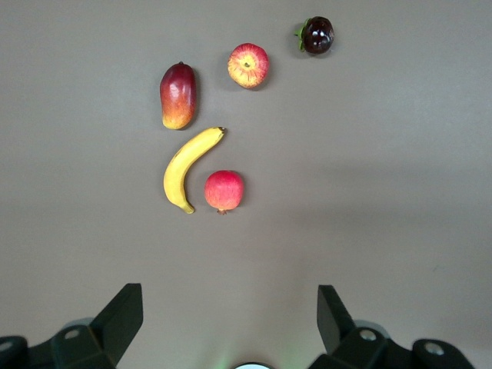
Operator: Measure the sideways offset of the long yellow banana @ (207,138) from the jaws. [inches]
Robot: Roughly 2.7 in left for the long yellow banana @ (207,138).
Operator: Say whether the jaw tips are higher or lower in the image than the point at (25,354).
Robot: In the image, the jaw tips appear higher than the point at (25,354).
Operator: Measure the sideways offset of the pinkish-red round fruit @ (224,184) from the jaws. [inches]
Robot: Roughly 1.4 in left for the pinkish-red round fruit @ (224,184).
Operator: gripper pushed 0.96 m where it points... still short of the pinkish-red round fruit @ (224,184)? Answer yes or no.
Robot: no
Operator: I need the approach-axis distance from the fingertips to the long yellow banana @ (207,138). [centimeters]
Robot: 42.5 cm or so.
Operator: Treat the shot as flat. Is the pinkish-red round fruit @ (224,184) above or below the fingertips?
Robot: In the shot, the pinkish-red round fruit @ (224,184) is above the fingertips.
